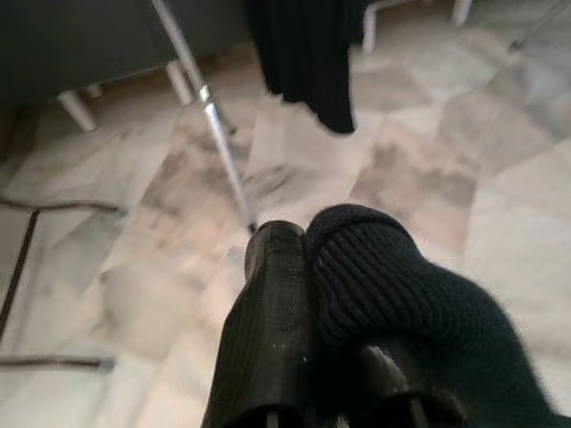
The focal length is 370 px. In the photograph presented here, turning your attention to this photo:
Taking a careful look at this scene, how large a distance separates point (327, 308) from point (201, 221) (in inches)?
39.50

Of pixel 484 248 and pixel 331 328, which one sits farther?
pixel 484 248

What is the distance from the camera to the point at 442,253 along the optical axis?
2.809ft

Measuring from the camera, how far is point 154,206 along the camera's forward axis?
109.9cm

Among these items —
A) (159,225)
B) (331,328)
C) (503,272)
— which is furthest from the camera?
(159,225)

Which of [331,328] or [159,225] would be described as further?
[159,225]

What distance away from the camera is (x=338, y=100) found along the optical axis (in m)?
0.83

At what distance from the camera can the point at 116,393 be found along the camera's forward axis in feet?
2.57

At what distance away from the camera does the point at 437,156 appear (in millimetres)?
1037

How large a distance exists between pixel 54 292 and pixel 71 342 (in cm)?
17.3

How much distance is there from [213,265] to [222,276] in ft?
0.15

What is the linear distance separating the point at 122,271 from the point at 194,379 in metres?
0.37

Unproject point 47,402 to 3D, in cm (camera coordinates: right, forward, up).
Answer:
(-54.5, 79.7, -42.5)

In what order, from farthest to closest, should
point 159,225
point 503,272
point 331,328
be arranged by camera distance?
point 159,225, point 503,272, point 331,328

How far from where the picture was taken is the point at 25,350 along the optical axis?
871mm

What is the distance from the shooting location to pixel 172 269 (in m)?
0.94

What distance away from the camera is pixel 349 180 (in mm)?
1037

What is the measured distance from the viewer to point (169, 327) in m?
0.85

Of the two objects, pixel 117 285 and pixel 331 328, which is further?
pixel 117 285

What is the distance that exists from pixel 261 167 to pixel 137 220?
0.41 m

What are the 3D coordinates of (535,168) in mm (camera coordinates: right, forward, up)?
(650, 956, 116)

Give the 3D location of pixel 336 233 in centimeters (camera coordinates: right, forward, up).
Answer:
(0.9, 7.0, -0.4)

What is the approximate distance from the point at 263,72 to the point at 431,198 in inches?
22.42
